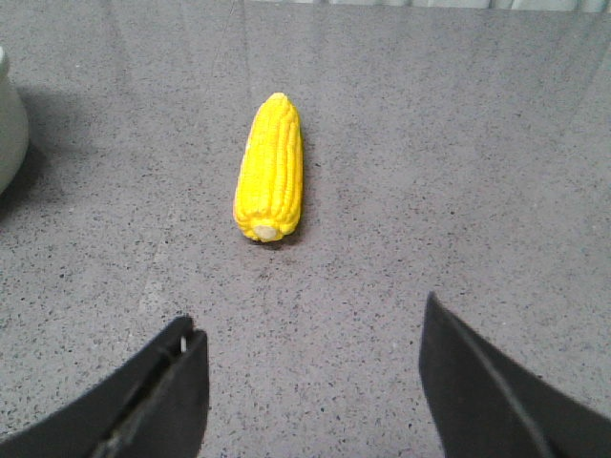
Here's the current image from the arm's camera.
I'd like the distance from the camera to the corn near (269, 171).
362 millimetres.
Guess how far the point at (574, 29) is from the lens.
648 millimetres.
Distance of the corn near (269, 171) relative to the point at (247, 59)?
264 millimetres.
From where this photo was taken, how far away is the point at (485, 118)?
497 millimetres.
